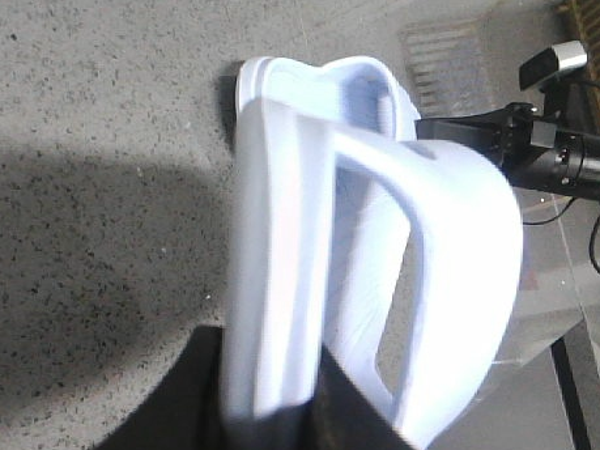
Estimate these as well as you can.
<question>Please tell me the depth of pixel (9,296) as seen from the camera. Roughly is fine. Don't use digits.</question>
<answer>Ten inches.</answer>
<question>Give me the depth of pixel (137,254). Roughly is fine. Don't use digits.</question>
<answer>Twelve inches.</answer>
<question>Tell me if pixel (596,393) is beyond 20 inches from the camera.</question>
<answer>Yes.</answer>
<question>Quick one: depth of pixel (167,9)? Roughly is fine. Don't use digits.</question>
<answer>Fifteen inches.</answer>
<question>For this image, determine the depth of pixel (547,160). Roughly is fine. Don't use digits.</question>
<answer>Twenty-one inches.</answer>
<question>From this vantage point, how far off is pixel (567,275)? Roughly is fine. Don't use digits.</question>
<answer>Forty inches.</answer>
<question>Distance of pixel (9,296) relative to pixel (306,351)? Roughly is fine. Don't use digits.</question>
<answer>Seven inches.</answer>
<question>How far is pixel (137,254) away from pixel (547,160)? Roughly is fine. Don't use digits.</question>
<answer>Fifteen inches.</answer>
